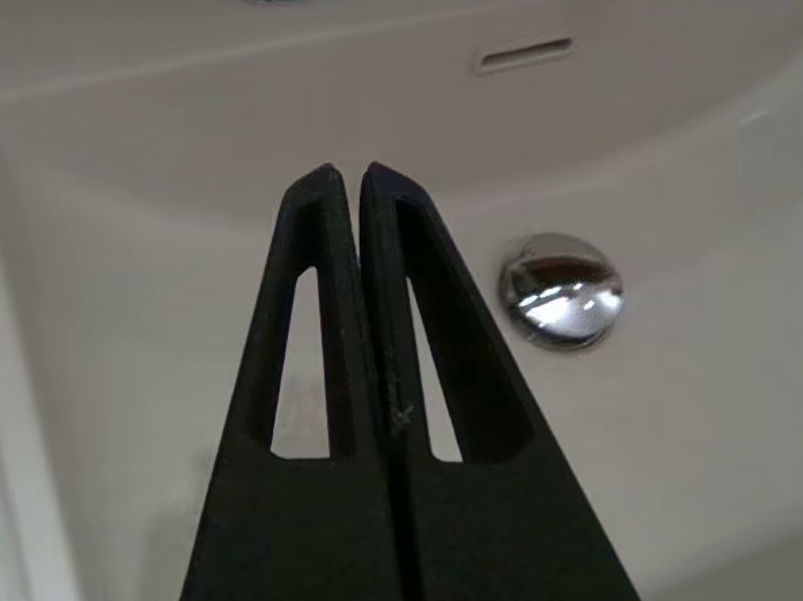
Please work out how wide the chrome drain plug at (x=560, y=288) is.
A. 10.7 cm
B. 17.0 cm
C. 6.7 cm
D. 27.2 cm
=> C. 6.7 cm
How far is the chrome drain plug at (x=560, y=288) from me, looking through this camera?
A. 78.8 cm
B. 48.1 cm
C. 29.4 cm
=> B. 48.1 cm
